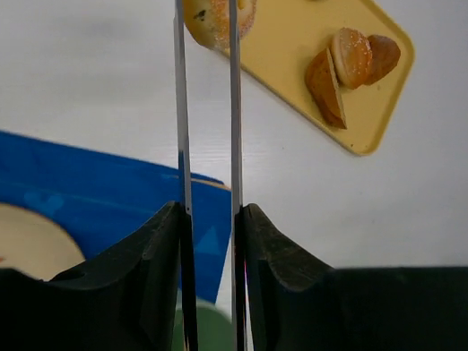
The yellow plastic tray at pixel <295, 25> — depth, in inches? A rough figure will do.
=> From the viewpoint of this photo, the yellow plastic tray at pixel <295, 25> is 19 inches away.
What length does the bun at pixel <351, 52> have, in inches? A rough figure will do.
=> The real-world length of the bun at pixel <351, 52> comes to approximately 3 inches.
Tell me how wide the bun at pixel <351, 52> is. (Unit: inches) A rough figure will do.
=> The bun at pixel <351, 52> is roughly 2 inches across.
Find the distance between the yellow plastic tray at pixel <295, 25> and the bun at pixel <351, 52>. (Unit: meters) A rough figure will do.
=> In the real scene, the yellow plastic tray at pixel <295, 25> and the bun at pixel <351, 52> are separated by 0.08 meters, point to point.
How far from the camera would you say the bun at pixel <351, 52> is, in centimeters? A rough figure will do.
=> Measured from the camera, the bun at pixel <351, 52> is 45 centimeters away.
